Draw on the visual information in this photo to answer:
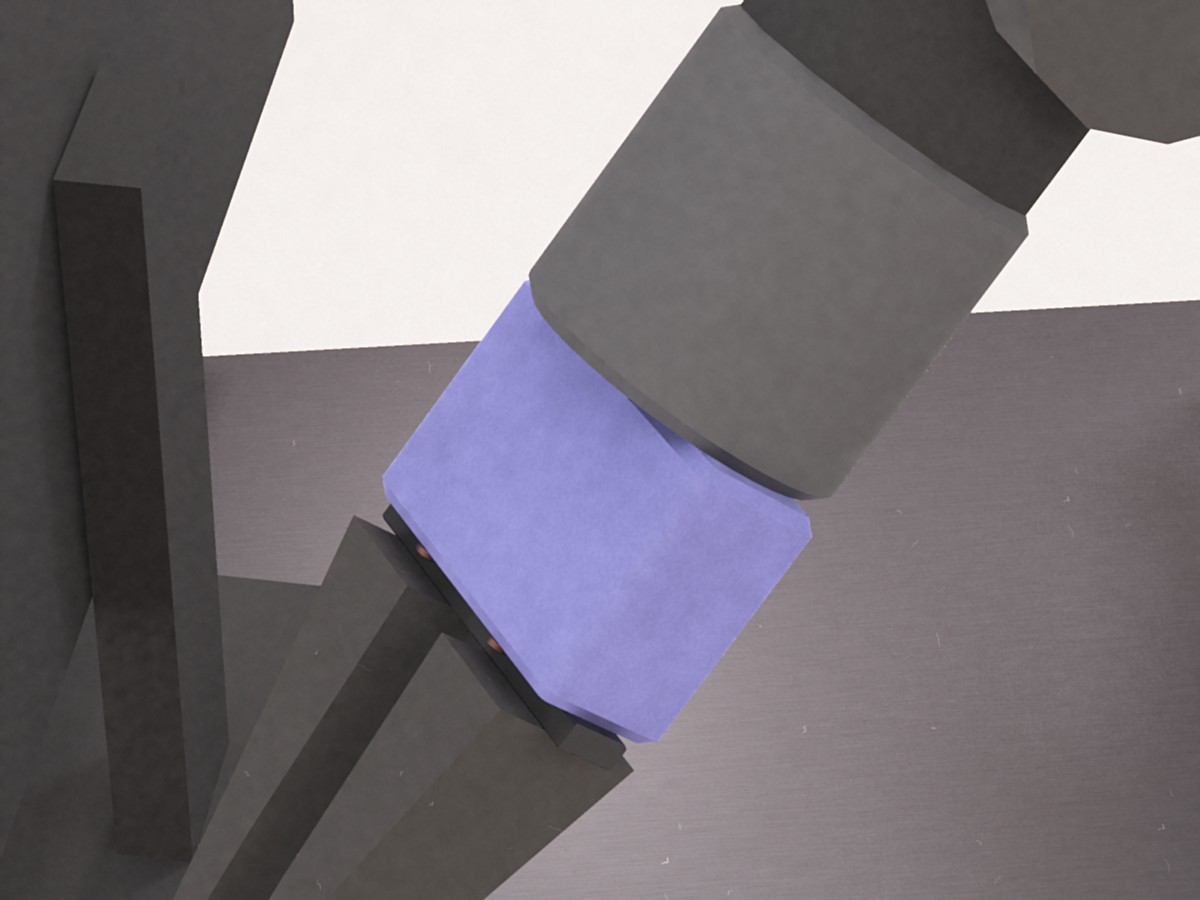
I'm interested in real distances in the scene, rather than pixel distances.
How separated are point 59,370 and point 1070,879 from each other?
378 millimetres

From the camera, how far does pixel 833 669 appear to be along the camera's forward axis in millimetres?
1394

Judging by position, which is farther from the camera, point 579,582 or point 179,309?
point 179,309

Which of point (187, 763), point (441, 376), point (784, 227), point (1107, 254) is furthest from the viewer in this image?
point (1107, 254)

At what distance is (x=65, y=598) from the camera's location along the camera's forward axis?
1.21 m

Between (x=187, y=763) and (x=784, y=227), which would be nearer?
(x=784, y=227)

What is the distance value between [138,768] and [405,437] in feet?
0.78

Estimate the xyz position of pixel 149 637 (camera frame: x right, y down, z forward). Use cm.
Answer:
(-13.8, 5.7, 124.5)

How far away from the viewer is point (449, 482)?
0.80 metres

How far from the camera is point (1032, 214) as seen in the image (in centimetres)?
261.0

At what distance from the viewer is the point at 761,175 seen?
2.428 ft

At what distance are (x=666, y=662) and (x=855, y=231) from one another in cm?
8.9

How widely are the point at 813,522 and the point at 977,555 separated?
60 mm

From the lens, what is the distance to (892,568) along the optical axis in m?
1.43

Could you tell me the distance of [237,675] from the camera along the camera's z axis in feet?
4.51

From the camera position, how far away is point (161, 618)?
1.24m

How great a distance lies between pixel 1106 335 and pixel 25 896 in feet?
1.58

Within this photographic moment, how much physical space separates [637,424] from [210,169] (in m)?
0.62

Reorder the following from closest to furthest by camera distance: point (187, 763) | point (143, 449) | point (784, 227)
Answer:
point (784, 227)
point (143, 449)
point (187, 763)

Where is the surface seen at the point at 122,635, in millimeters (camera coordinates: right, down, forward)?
(-146, 57, 1246)

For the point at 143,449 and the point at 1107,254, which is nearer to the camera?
the point at 143,449

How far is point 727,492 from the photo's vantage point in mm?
747

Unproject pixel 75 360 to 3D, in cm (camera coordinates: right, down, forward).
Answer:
(-15.2, -2.6, 117.7)
